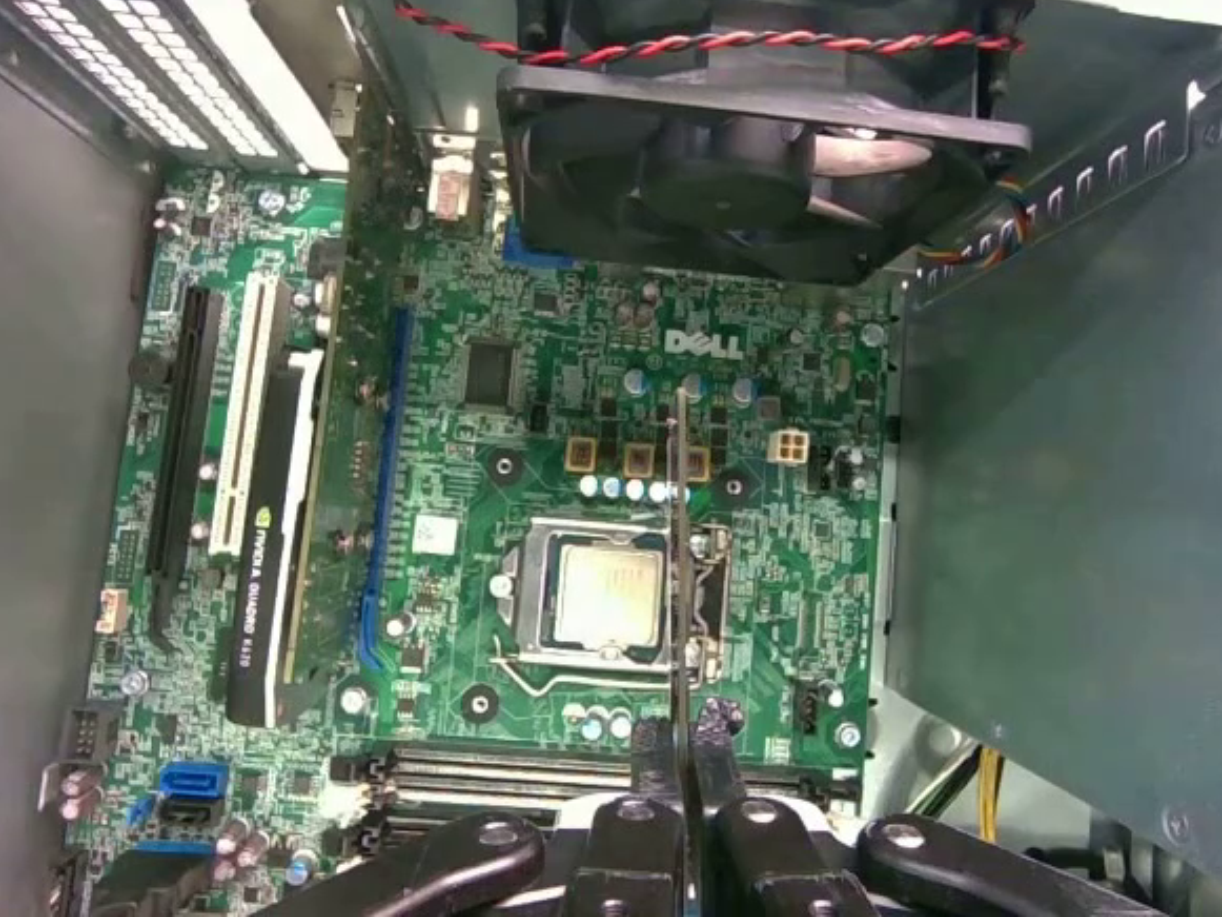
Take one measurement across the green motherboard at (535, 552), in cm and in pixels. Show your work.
True span ~ 24.3 cm
Opposite edges: (121, 476), (872, 615)
Apparent span = sqrt((872 - 121)**2 + (615 - 476)**2) = 764 px
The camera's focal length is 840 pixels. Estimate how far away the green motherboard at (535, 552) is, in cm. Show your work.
Depth = focal length * true span / apparent span = 840 * 24.3 / 764 = 26.7 cm
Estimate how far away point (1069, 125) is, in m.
0.19
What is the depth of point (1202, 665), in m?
0.14
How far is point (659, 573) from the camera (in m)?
0.26
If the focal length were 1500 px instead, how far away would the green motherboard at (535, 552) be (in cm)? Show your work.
Depth = focal length * true span / apparent span = 1500 * 24.3 / 764 = 47.7 cm
